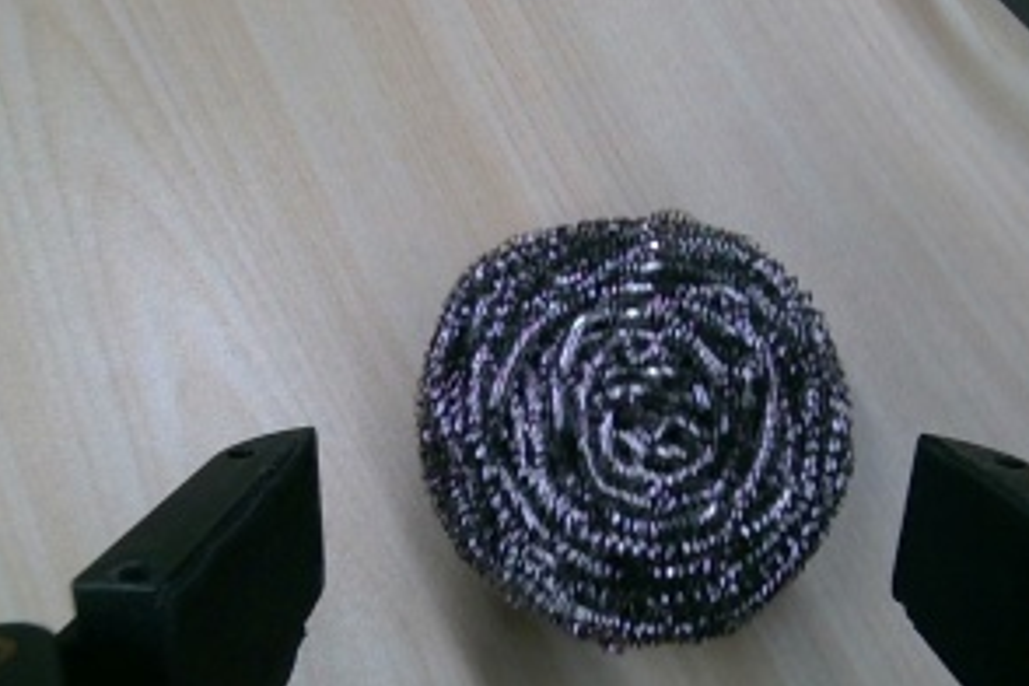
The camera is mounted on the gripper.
### Would a 10 cm slot accommodate the round steel-wool scourer widthwise? (Y/N)
Y

### Where along the depth axis is the round steel-wool scourer, counting from the camera? (in centimeters)
9.8 cm

